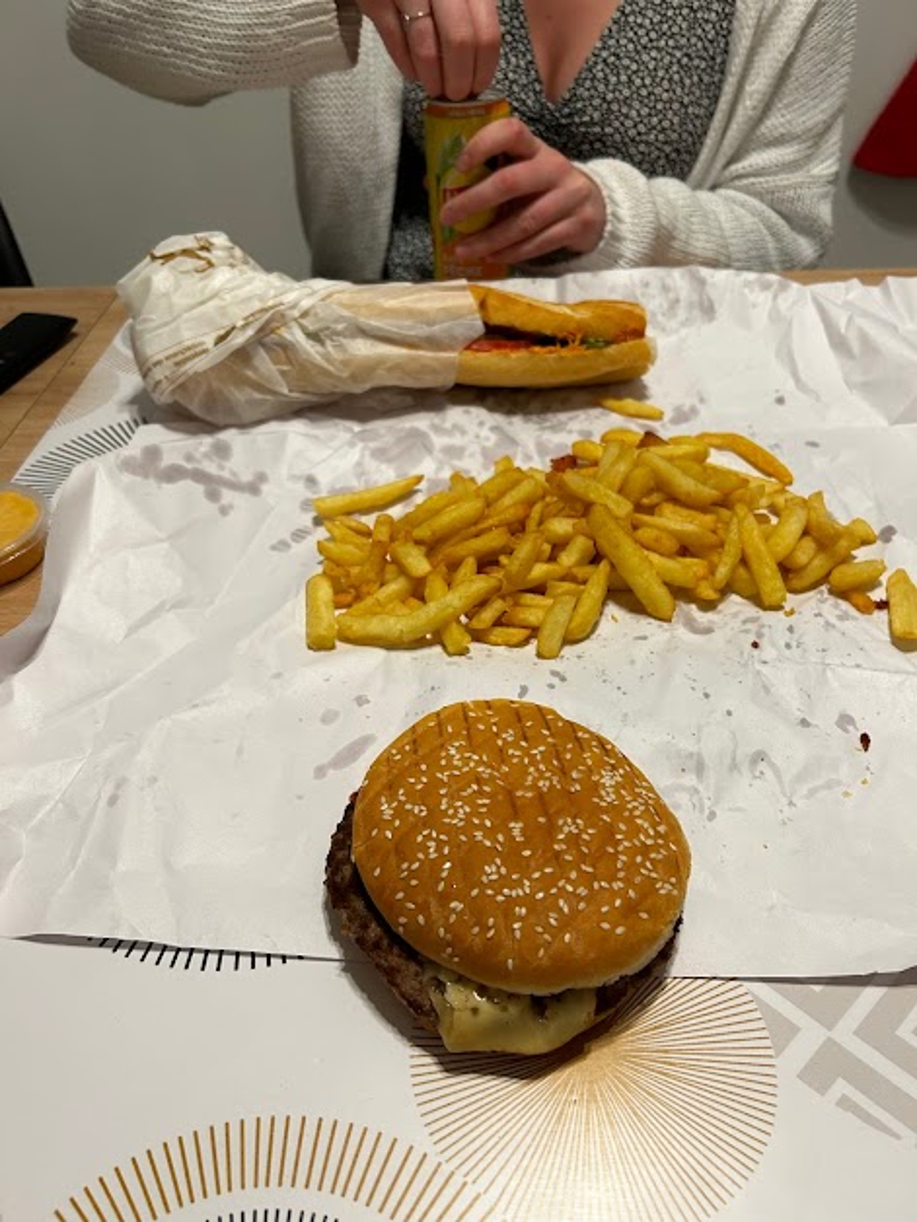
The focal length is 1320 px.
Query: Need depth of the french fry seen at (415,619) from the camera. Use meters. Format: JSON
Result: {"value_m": 0.590}
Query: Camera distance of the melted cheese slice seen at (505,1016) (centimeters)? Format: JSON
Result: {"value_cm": 45.9}
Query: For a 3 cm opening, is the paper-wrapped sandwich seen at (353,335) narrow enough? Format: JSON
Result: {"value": false}
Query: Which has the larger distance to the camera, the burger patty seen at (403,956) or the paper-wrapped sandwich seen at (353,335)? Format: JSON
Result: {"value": "paper-wrapped sandwich"}
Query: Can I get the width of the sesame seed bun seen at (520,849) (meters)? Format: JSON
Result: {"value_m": 0.124}
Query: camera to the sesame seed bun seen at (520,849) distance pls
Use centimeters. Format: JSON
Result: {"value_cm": 47.5}
